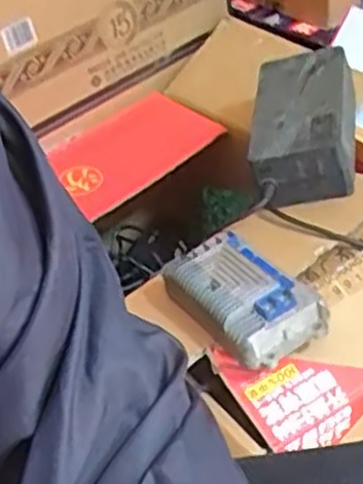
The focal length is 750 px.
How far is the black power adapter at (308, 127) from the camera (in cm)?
85.4
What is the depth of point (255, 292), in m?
0.669
